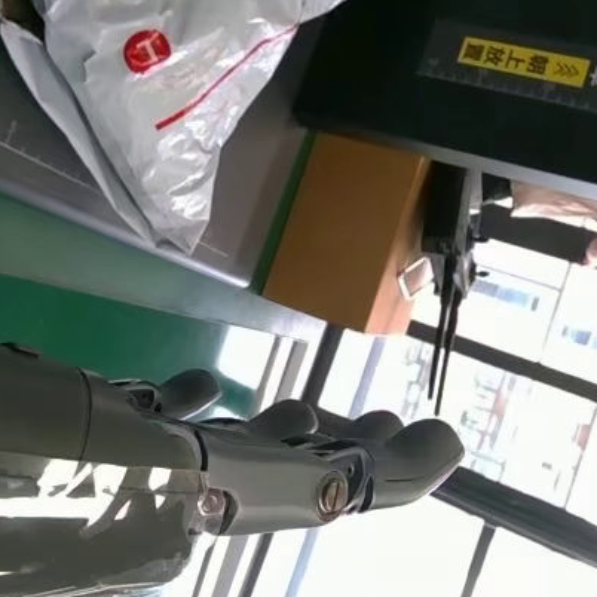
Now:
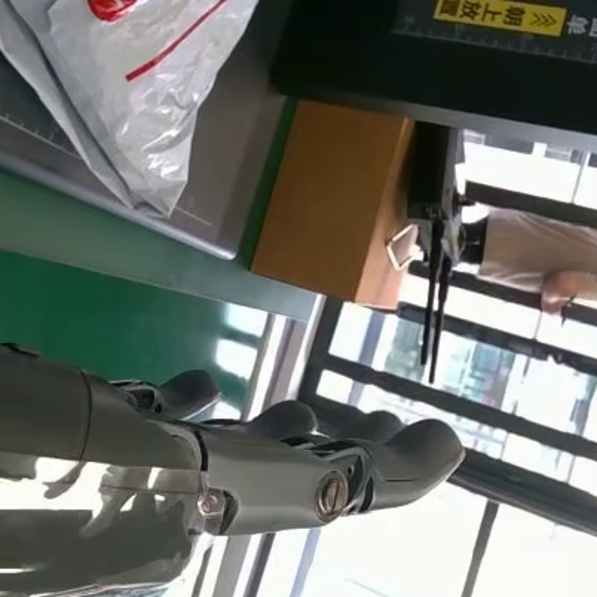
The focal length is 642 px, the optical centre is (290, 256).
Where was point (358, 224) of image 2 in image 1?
[372, 254]
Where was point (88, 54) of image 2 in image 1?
[120, 104]
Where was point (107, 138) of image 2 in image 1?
[133, 181]
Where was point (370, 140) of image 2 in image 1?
[387, 173]
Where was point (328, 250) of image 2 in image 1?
[341, 278]
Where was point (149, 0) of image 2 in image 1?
[183, 54]
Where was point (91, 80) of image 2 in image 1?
[121, 128]
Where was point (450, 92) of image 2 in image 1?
[469, 136]
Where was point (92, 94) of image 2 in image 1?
[122, 140]
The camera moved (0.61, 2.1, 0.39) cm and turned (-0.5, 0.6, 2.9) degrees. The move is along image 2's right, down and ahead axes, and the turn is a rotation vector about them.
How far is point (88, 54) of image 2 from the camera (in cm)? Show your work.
Match in image 1: (120, 104)
Lens distortion: small
Without the rotation = (120, 104) rotated by (0.5, -0.6, -2.9) degrees = (105, 107)
Disparity in y = 107 - 54 = 53 px
Pixels from centre = 107 - 256 = -149 px
Depth = (focal length * move down - pixels from centre * move ahead) / disparity = (642 * 2.1 - (-149) * 0.39) / 53 = (1348.2 - (-58.11)) / 53 = 1406.31 / 53 = 26.5 cm
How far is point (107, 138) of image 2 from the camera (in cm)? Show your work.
Match in image 1: (133, 181)
Lens distortion: small
Without the rotation = (133, 181) rotated by (0.5, -0.6, -2.9) degrees = (122, 183)
Disparity in y = 183 - 138 = 45 px
Pixels from centre = 183 - 256 = -73 px
Depth = (focal length * move down - pixels from centre * move ahead) / disparity = (642 * 2.1 - (-73) * 0.39) / 45 = (1348.2 - (-28.47)) / 45 = 1376.67 / 45 = 30.6 cm
